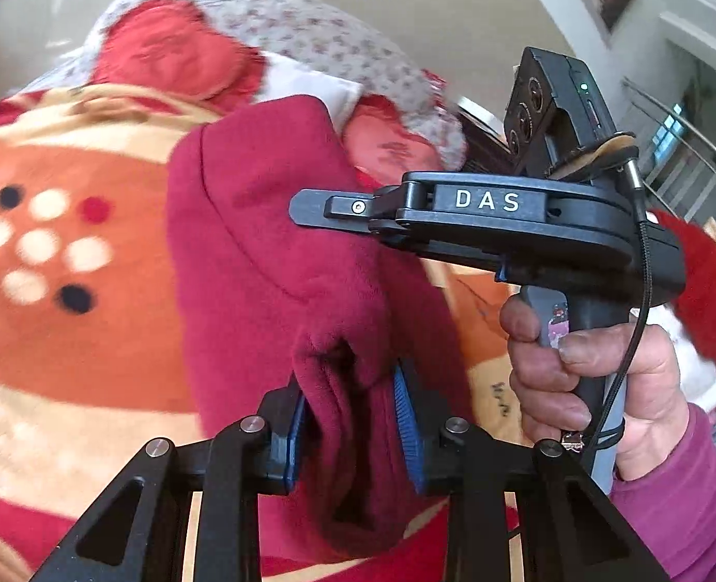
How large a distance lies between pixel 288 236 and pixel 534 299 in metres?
0.108

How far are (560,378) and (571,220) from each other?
6.7 cm

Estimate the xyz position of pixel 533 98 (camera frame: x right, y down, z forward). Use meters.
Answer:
(0.078, -0.084, 0.105)

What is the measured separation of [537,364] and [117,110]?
1.509 feet

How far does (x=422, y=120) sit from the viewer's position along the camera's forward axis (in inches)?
39.70

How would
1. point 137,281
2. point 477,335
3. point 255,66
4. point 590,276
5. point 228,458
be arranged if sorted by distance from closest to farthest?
point 228,458 → point 590,276 → point 137,281 → point 477,335 → point 255,66

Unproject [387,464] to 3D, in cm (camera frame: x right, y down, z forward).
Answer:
(1.1, 6.2, 10.1)

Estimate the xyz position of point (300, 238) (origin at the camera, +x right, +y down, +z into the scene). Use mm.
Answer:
(-25, -23, 135)

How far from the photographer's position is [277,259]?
136 mm

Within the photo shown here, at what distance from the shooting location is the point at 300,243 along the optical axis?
0.134 metres

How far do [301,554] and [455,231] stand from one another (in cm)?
13.1

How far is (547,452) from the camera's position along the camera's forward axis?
64 mm

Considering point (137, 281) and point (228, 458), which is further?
point (137, 281)

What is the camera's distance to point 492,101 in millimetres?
1301

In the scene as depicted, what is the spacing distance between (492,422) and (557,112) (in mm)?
367

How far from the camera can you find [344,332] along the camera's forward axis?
0.352 ft

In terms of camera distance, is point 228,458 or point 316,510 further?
point 316,510

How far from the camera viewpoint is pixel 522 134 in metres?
0.129

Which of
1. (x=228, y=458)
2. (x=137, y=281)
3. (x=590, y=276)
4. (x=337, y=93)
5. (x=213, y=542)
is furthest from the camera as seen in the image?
(x=337, y=93)

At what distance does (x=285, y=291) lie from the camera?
0.437 ft

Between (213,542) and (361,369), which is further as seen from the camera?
(361,369)

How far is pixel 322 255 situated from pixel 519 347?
3.57 inches

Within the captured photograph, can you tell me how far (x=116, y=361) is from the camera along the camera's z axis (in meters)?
0.178
